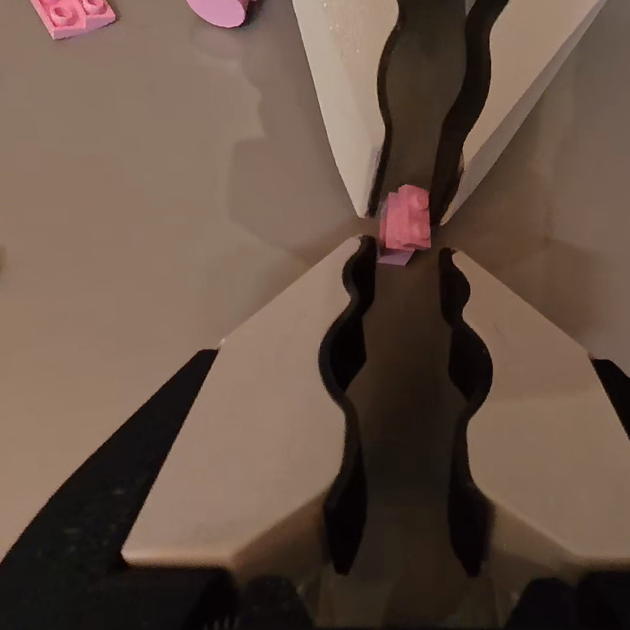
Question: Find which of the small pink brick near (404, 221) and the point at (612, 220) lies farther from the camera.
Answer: The point at (612, 220) is further away.

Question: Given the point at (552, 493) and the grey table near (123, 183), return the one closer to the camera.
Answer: It looks like the point at (552, 493) is nearer.

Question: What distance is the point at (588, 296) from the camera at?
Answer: About 153 mm from the camera.

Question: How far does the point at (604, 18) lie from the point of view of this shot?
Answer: Somewhere near 174 mm.

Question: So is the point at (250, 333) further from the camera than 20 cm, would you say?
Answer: No.

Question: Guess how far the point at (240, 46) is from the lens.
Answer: It's about 165 mm away.

